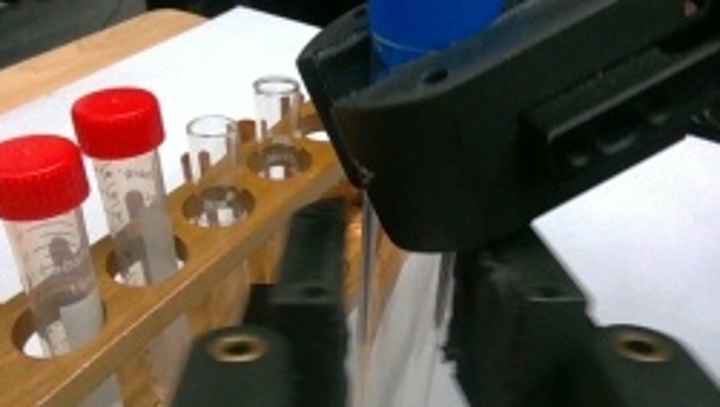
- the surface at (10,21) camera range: 79.8 in
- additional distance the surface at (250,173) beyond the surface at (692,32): 5.3 in
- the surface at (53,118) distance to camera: 15.5 in
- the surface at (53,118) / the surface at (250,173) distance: 9.8 in
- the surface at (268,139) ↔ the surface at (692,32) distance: 6.2 in
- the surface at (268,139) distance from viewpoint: 8.5 in
